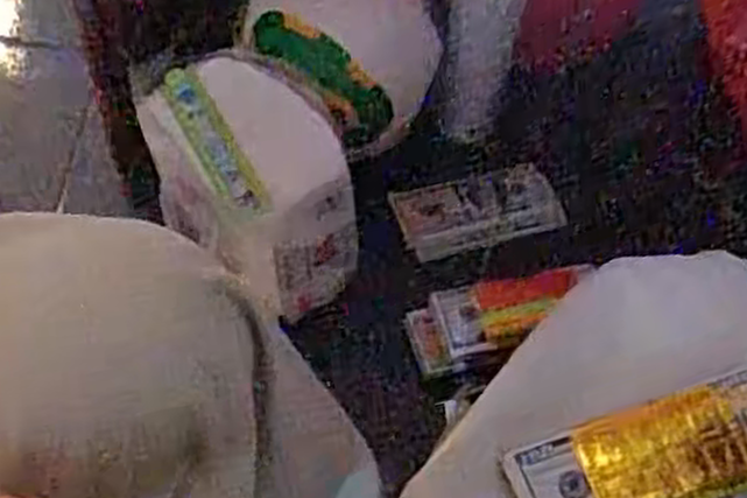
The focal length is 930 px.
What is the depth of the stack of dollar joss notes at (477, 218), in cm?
92.3
